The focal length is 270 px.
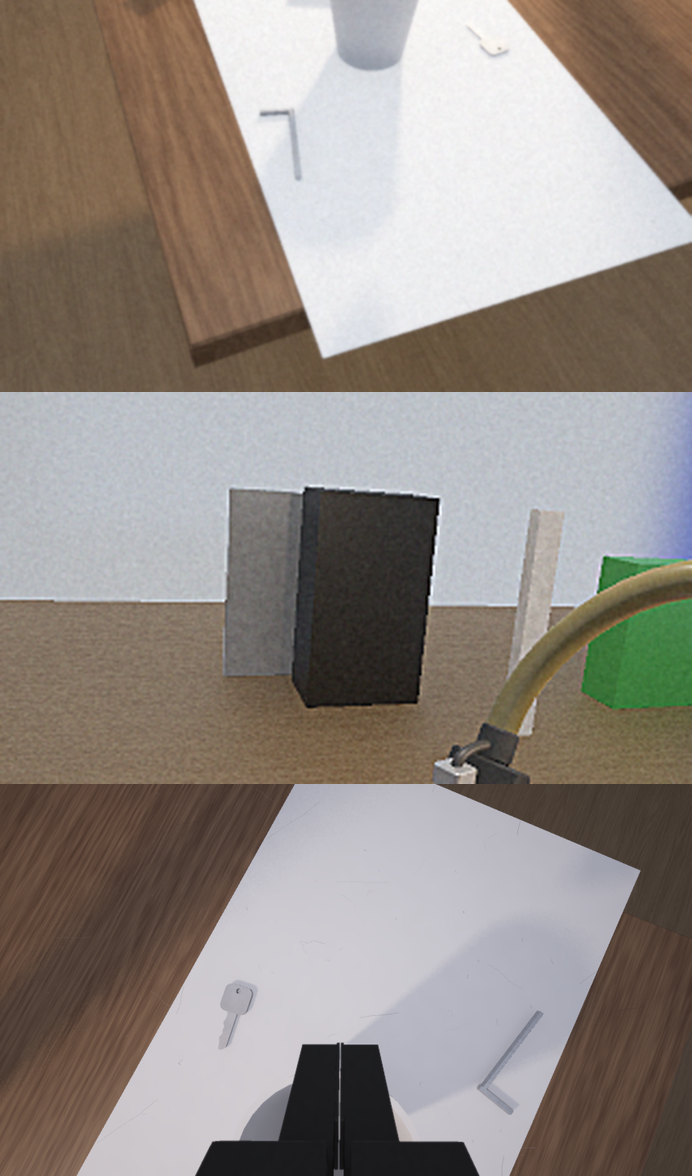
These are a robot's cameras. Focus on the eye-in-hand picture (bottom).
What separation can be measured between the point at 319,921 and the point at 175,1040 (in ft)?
0.485

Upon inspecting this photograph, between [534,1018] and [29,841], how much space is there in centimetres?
44.4

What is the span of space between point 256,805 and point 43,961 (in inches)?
8.66

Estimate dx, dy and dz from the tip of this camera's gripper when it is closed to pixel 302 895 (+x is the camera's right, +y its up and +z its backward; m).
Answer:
(-0.034, 0.098, -0.127)

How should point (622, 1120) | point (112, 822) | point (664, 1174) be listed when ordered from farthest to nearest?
point (664, 1174) > point (112, 822) > point (622, 1120)

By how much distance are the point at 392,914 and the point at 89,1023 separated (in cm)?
25.9

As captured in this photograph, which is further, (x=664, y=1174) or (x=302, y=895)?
(x=664, y=1174)

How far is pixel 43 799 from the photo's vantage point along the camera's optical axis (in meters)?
0.242

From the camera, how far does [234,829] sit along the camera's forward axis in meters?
0.232

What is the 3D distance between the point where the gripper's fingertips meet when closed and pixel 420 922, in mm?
154

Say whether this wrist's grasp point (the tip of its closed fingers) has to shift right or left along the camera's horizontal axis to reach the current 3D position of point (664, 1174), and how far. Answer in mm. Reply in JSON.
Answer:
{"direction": "right", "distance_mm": 891}

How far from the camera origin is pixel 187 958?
22.1 centimetres

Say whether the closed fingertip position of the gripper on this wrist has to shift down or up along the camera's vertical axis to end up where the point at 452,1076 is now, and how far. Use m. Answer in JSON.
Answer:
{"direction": "down", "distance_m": 0.043}

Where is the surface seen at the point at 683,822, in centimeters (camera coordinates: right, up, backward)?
(107.0, 49.7, -86.2)

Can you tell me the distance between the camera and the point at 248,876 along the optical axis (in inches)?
8.92

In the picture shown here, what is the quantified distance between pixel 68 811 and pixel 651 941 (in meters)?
0.492

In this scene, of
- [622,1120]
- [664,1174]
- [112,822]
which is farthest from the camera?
[664,1174]

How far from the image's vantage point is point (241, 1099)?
0.208 m

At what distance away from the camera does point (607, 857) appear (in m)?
0.216

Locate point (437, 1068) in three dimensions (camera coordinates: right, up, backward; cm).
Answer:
(6.9, -6.7, -20.5)

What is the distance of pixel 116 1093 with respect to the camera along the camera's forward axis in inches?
8.36

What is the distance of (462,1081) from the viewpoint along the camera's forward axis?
0.203 metres

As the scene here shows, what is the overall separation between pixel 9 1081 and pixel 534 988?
0.418 m

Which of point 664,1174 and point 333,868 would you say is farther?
point 664,1174

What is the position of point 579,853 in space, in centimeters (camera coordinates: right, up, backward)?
(18.6, 10.1, -21.8)

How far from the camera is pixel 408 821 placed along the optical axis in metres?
0.226
